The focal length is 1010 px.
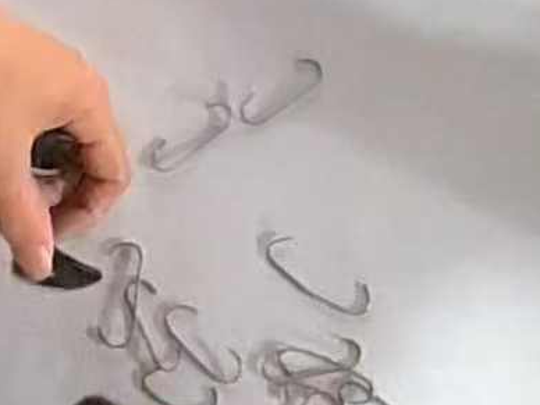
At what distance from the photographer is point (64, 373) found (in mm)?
437

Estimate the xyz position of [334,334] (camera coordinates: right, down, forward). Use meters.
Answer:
(0.028, 0.057, 0.444)

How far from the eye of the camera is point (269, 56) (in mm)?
452

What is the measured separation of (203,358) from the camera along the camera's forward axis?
1.441 feet

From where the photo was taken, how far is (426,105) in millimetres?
456

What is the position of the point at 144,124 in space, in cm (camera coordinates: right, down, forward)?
(-5.6, -3.4, 44.5)

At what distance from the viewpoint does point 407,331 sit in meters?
0.446

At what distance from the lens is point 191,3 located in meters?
0.450

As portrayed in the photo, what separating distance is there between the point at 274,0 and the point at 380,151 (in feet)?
0.271

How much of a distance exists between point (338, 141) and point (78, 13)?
0.129 m

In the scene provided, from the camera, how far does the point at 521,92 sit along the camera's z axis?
1.500 ft

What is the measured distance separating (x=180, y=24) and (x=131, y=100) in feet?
0.134

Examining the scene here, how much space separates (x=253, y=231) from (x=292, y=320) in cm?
4.2

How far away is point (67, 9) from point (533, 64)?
0.687 feet

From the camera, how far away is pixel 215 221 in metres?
0.446

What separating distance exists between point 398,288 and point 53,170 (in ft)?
0.522

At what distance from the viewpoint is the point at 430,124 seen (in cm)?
45.6

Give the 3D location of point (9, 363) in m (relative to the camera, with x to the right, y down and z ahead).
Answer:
(-0.113, 0.070, 0.437)
